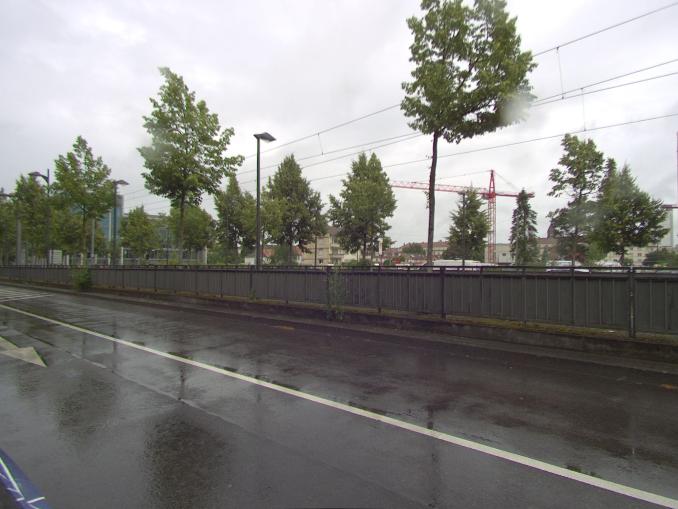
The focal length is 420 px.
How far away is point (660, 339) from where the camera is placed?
18.2 ft

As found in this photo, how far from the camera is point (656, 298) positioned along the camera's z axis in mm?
5599

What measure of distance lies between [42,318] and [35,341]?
12.3 feet

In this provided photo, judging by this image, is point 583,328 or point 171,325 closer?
point 583,328

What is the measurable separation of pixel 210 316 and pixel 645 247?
1040 inches

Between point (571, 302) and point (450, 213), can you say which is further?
point (450, 213)

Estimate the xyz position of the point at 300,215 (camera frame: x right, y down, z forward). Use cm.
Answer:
(-390, -381, 4266)

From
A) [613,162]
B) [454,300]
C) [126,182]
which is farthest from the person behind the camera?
[126,182]

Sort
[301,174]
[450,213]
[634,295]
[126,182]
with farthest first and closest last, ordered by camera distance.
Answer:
1. [301,174]
2. [450,213]
3. [126,182]
4. [634,295]

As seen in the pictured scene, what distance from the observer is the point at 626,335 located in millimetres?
5769

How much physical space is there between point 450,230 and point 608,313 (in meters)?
27.3

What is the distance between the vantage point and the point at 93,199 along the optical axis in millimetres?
21661

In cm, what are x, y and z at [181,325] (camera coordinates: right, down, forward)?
(-513, 227, 1375)

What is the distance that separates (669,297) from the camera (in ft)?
18.1

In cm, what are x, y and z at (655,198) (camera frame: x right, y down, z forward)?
(1855, -317, 2487)

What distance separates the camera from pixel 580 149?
16864mm

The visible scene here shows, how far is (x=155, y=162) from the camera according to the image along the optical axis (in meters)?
13.5

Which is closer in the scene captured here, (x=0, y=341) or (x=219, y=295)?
(x=0, y=341)

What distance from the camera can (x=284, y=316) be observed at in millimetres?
10076

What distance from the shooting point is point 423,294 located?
792 cm

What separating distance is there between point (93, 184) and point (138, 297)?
30.6 ft

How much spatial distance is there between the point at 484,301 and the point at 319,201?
128 ft

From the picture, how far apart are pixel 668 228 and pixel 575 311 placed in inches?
982
